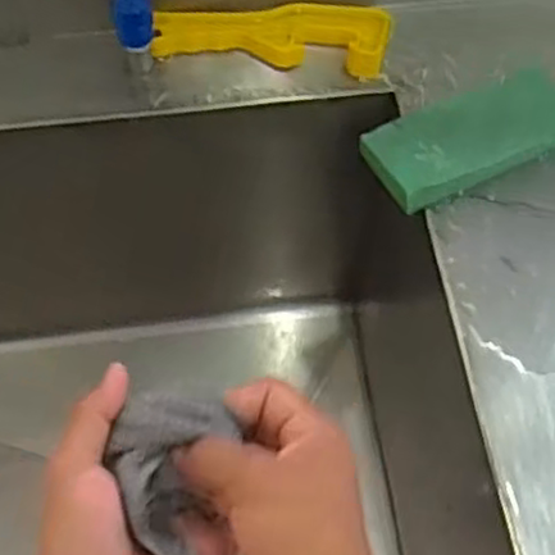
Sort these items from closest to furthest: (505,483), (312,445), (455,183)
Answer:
(312,445), (505,483), (455,183)

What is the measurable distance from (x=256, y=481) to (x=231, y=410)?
5.5 centimetres

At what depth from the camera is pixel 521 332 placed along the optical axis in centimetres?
58.5

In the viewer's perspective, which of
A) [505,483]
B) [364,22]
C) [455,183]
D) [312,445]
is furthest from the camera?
[364,22]

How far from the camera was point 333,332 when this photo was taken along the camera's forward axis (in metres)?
1.007

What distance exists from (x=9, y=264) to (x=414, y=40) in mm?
640

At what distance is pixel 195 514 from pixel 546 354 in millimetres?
264

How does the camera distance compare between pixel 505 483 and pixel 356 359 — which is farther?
pixel 356 359

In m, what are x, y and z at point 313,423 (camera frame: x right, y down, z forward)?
(0.017, 0.070, 0.423)

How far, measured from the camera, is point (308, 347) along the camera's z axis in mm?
1010

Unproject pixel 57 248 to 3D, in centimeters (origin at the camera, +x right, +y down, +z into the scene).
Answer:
(-28.7, -3.9, 113.3)

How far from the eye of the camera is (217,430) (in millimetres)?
423

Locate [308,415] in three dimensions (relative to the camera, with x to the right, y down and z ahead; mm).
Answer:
(15, 67, 427)

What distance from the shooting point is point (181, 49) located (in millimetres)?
683

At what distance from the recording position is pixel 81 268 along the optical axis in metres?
1.163

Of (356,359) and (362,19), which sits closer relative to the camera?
(362,19)

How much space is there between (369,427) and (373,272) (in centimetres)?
17.5

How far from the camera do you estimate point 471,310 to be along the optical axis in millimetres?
589

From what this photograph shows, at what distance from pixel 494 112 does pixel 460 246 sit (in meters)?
0.116

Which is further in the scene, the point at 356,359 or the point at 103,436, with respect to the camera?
the point at 356,359

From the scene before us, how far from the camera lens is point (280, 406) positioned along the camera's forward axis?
43.4cm

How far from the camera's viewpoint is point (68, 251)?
1.144 m
